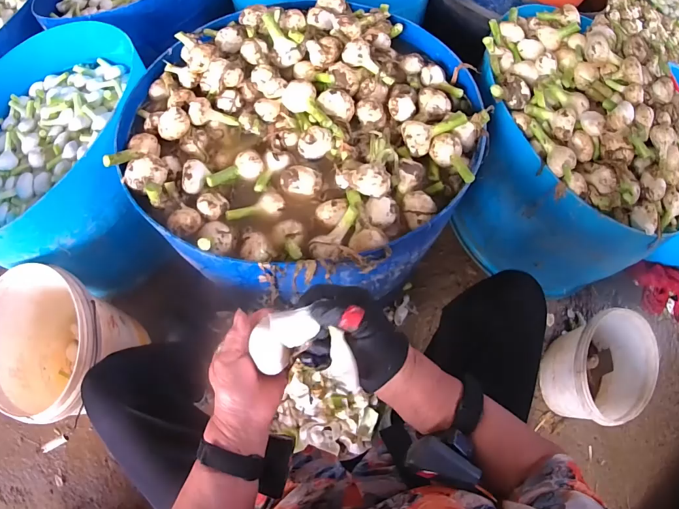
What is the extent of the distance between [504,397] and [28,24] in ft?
4.650

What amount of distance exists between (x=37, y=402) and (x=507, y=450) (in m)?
0.814

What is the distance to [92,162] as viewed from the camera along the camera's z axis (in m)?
0.522

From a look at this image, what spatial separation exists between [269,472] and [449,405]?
186 mm

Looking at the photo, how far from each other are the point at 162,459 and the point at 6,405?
1.383 ft

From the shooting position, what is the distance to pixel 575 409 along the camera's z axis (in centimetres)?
67.1

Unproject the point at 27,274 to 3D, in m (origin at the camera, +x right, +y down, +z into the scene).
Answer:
(-0.605, 0.039, 0.608)

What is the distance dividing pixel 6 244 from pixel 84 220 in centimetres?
15.0

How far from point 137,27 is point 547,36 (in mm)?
839

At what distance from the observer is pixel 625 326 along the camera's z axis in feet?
2.306

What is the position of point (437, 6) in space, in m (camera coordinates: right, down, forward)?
(0.298, -0.660, 0.913)

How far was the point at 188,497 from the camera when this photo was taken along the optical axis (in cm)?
29.9

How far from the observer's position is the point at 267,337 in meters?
0.357

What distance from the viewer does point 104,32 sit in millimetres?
632

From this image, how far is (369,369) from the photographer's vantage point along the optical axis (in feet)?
1.115

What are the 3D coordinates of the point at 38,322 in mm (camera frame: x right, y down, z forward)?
(-629, 148, 662)

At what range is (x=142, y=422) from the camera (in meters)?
0.383

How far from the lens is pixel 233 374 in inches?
13.60
